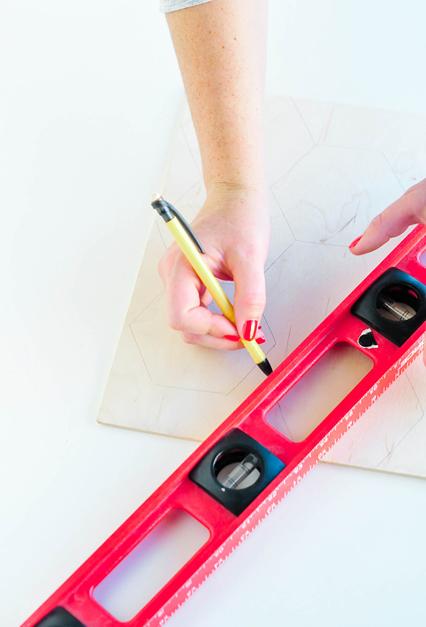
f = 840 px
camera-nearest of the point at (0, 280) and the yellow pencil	the yellow pencil
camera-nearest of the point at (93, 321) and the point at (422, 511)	the point at (422, 511)
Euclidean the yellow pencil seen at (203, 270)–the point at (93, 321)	0.143 m
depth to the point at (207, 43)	0.589 m
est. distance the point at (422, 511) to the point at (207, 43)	0.357 m
